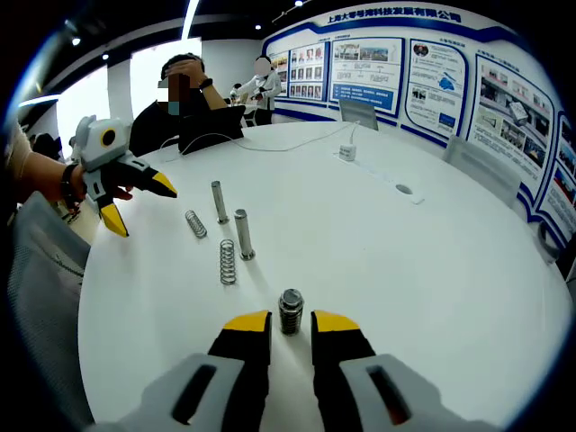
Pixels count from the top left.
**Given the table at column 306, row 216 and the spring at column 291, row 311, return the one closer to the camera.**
The spring

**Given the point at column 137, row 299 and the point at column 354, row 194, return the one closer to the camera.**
The point at column 137, row 299

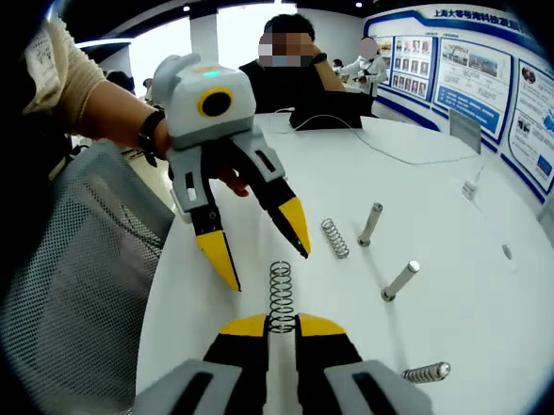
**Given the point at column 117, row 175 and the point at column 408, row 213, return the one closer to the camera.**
The point at column 117, row 175

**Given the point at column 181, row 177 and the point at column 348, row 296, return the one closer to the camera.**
The point at column 181, row 177

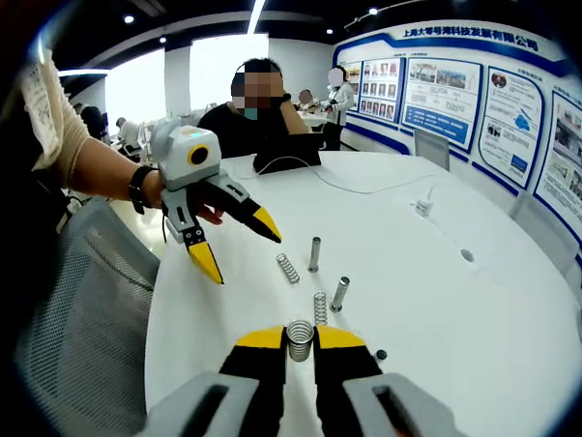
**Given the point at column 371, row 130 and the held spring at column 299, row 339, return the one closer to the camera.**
The held spring at column 299, row 339

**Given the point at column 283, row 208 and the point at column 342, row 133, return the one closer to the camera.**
The point at column 283, row 208

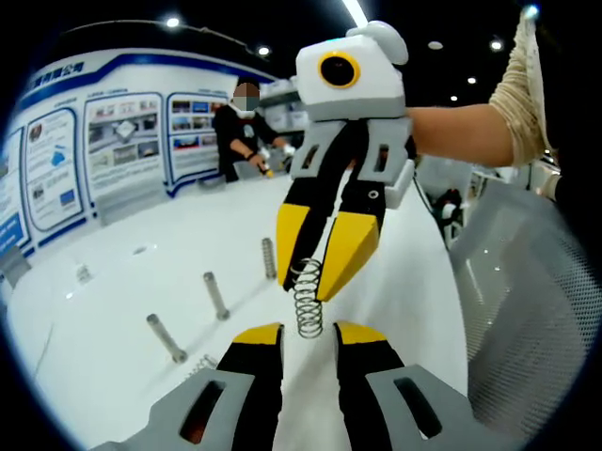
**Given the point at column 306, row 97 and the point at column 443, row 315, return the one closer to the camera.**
The point at column 306, row 97

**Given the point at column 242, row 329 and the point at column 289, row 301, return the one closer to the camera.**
The point at column 242, row 329

